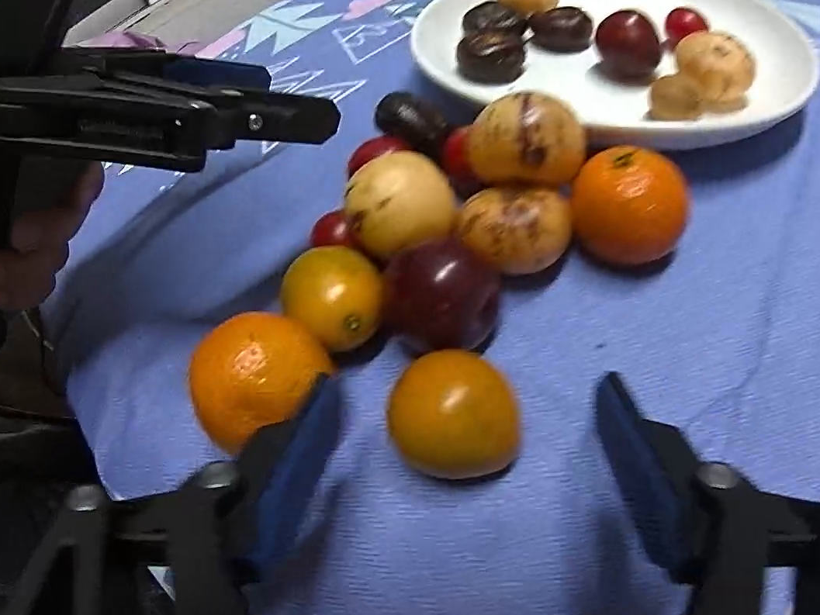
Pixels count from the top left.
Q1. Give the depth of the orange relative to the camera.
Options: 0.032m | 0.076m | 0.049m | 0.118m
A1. 0.118m

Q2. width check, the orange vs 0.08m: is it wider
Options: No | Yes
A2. No

